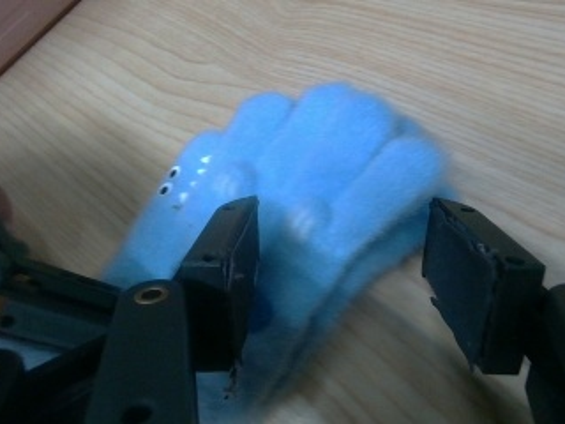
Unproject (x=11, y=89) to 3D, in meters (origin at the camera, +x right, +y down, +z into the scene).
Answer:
(-0.150, -0.068, 0.220)

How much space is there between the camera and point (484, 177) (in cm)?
11.2

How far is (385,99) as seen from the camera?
0.135 m

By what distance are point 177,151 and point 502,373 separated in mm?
134

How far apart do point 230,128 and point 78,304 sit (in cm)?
6.6

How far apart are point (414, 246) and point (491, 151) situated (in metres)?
0.048

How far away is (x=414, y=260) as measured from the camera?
109mm

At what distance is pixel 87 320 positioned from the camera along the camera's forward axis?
0.291 feet

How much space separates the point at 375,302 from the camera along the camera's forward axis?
0.353 ft

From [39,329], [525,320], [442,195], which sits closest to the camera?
[525,320]

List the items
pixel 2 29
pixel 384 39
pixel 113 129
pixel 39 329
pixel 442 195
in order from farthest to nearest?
pixel 2 29 → pixel 113 129 → pixel 384 39 → pixel 442 195 → pixel 39 329

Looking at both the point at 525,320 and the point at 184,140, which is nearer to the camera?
the point at 525,320

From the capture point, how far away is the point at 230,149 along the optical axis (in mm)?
117

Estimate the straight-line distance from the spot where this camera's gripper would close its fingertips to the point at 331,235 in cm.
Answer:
2.6

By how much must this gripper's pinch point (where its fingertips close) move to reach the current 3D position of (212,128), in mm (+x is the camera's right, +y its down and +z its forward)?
(-43, -40, 46)

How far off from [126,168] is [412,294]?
124 mm

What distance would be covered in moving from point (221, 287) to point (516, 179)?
9.2cm

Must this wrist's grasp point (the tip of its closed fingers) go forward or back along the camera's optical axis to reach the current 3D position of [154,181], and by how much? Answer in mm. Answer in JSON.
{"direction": "forward", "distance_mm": 44}

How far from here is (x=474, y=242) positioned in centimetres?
6.9

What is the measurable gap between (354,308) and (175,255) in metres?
0.052

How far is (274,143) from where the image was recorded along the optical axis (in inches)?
4.33

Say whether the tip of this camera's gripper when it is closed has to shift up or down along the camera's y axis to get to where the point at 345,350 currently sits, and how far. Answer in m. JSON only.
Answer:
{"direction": "down", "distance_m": 0.032}

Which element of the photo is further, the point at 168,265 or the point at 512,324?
the point at 168,265

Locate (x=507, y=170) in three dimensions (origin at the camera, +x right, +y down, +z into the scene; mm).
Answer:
(67, -12, 110)

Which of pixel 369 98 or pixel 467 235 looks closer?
pixel 467 235

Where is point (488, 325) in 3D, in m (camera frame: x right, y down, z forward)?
(0.036, 0.020, 0.066)

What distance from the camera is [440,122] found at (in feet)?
0.408
